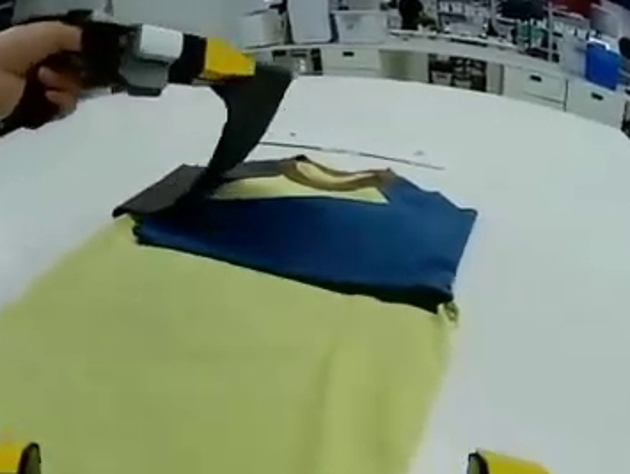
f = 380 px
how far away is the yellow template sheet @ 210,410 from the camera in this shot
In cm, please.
The depth is 18.7 centimetres.
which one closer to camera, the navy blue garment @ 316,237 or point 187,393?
Point 187,393 is the nearer one.
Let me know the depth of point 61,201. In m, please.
That's 0.462 metres.
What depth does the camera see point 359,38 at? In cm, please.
Maybe 216.8 centimetres.
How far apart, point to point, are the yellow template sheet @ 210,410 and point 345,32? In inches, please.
It's about 97.2 inches.
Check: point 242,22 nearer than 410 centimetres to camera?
yes
